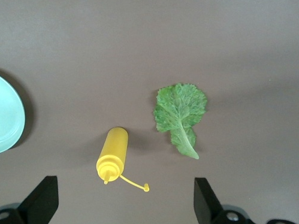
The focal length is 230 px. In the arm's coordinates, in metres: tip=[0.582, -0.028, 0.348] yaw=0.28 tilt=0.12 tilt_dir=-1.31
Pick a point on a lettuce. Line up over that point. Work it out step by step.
Lettuce: at (181, 112)
Going straight down, the gripper lands at: (137, 88)
Error right in the image ≈ 0.094 m
Error up in the image ≈ -0.049 m
Image right, in the arm's axes = (cos(yaw), sin(yaw)) = (cos(0.28), sin(0.28)) = (0.961, 0.276)
Image up, in the arm's axes = (-sin(yaw), cos(yaw)) = (-0.276, 0.961)
Move = error right × image right + error up × image up = 0.094 × (0.961, 0.276) + (-0.049) × (-0.276, 0.961) = (0.104, -0.021) m
Goal = tip + move = (0.582, -0.028) + (0.104, -0.021) = (0.686, -0.049) m
Length of the move = √(0.104² + (-0.021)²) = 0.106 m
Lined up before moving (within 0.02 m)? 0.106 ≥ 0.02, so no
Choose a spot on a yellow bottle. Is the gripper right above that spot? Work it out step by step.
Yellow bottle: at (114, 154)
Going straight down, the gripper lands at: (137, 88)
Error right in the image ≈ -0.039 m
Error up in the image ≈ -0.092 m
Image right, in the arm's axes = (cos(yaw), sin(yaw)) = (cos(0.28), sin(0.28)) = (0.961, 0.276)
Image up, in the arm's axes = (-sin(yaw), cos(yaw)) = (-0.276, 0.961)
Move = error right × image right + error up × image up = -0.039 × (0.961, 0.276) + (-0.092) × (-0.276, 0.961) = (-0.012, -0.099) m
Goal = tip + move = (0.582, -0.028) + (-0.012, -0.099) = (0.570, -0.127) m
Length of the move = √((-0.012)² + (-0.099)²) = 0.100 m
Lined up (within 0.02 m)? 0.100 ≥ 0.02, so no
